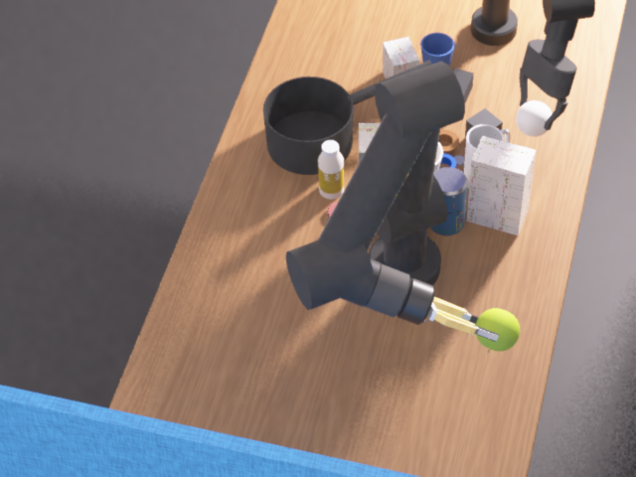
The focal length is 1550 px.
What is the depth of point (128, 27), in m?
4.15
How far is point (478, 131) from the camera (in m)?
2.84
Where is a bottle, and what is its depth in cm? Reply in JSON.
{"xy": [331, 171], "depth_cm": 281.7}
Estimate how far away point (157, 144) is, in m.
3.88
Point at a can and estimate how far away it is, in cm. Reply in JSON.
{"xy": [453, 199], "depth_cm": 273.1}
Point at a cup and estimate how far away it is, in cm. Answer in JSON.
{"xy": [437, 48], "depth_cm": 305.3}
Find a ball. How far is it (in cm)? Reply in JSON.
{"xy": [533, 118], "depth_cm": 284.3}
